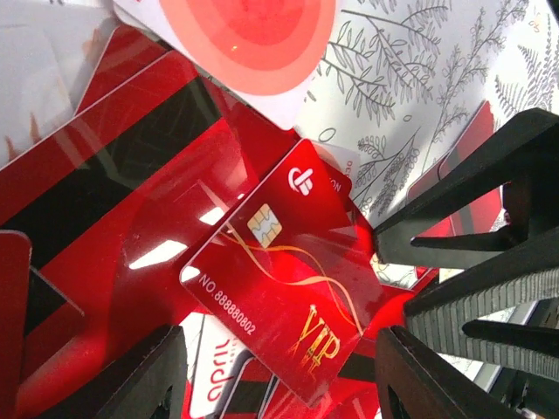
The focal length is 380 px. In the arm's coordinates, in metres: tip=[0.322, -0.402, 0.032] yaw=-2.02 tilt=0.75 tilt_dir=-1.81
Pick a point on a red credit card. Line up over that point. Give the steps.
Red credit card: at (256, 275)
Going straight down, the gripper lands at: (243, 318)
Gap right in the image ≈ 0.006 m
Gap up in the image ≈ 0.011 m
Image right, in the arm's axes = (cos(yaw), sin(yaw)) = (cos(-2.02), sin(-2.02)) = (-0.434, -0.901)
Image up, in the arm's axes = (-sin(yaw), cos(yaw)) = (0.901, -0.434)
Move = gap right · image right + gap up · image up = 0.006 · (-0.434, -0.901) + 0.011 · (0.901, -0.434) = (0.007, -0.010) m
Goal = tip + move = (0.322, -0.402) + (0.007, -0.010) = (0.329, -0.412) m
Length of the move = √(0.007² + (-0.010)²) = 0.012 m
Lined up before moving (within 0.02 m)? 0.012 < 0.02, so yes
